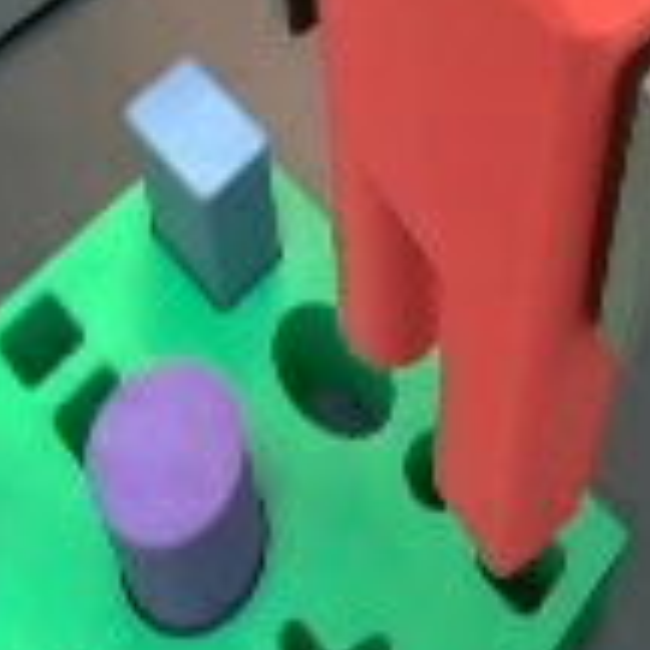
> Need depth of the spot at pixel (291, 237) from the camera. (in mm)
400 mm.
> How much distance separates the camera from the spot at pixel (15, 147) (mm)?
498 mm.
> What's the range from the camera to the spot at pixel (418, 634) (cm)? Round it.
32 cm.
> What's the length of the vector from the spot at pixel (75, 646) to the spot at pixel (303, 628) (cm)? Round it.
8 cm.
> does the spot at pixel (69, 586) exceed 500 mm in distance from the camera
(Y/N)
N.
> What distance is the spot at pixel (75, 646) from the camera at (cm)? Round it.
33 cm.
